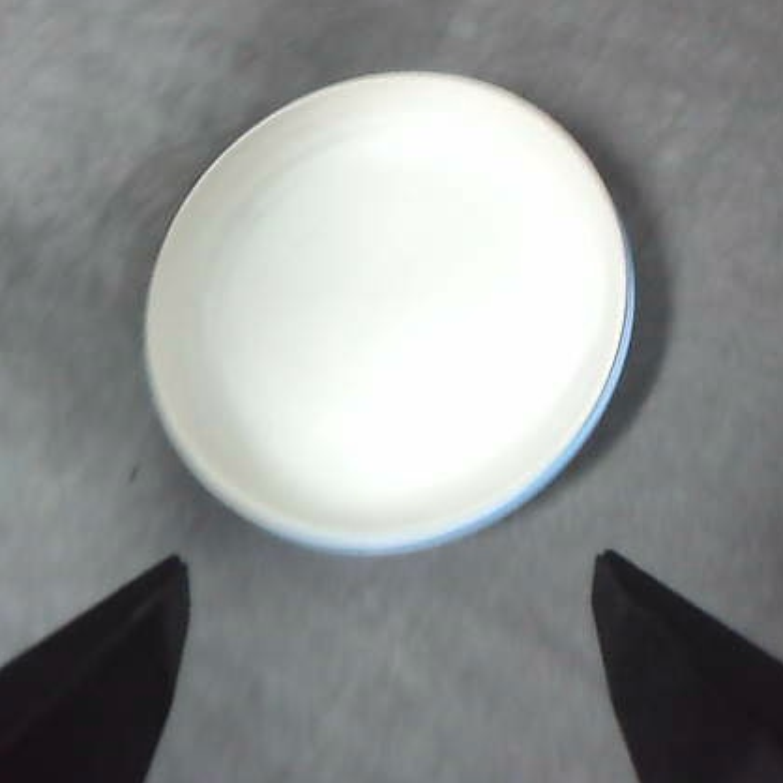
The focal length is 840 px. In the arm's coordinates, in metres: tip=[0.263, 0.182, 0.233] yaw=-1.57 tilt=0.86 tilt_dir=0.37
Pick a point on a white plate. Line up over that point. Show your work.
White plate: at (388, 308)
Where the gripper would land: (607, 682)
Error right in the image ≈ -0.076 m
Error up in the image ≈ 0.153 m
Image right, in the arm's axes = (cos(yaw), sin(yaw)) = (cos(-1.57), sin(-1.57)) = (0.001, -1.000)
Image up, in the arm's axes = (-sin(yaw), cos(yaw)) = (1.000, 0.001)
Move = error right × image right + error up × image up = -0.076 × (0.001, -1.000) + 0.153 × (1.000, 0.001) = (0.153, 0.076) m
Target = tip + move = (0.263, 0.182) + (0.153, 0.076) = (0.416, 0.258) m
Length of the move = √(0.153² + 0.076²) = 0.171 m
Already lined up (within 0.02 m)? 0.171 ≥ 0.02, so no
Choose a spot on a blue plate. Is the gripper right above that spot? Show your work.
Blue plate: at (617, 373)
Where the gripper would land: (607, 682)
Error right in the image ≈ 0.018 m
Error up in the image ≈ 0.103 m
Image right, in the arm's axes = (cos(yaw), sin(yaw)) = (cos(-1.57), sin(-1.57)) = (0.001, -1.000)
Image up, in the arm's axes = (-sin(yaw), cos(yaw)) = (1.000, 0.001)
Move = error right × image right + error up × image up = 0.018 × (0.001, -1.000) + 0.103 × (1.000, 0.001) = (0.103, -0.018) m
Target = tip + move = (0.263, 0.182) + (0.103, -0.018) = (0.366, 0.164) m
Length of the move = √(0.103² + (-0.018)²) = 0.105 m
Lined up (within 0.02 m)? 0.105 ≥ 0.02, so no
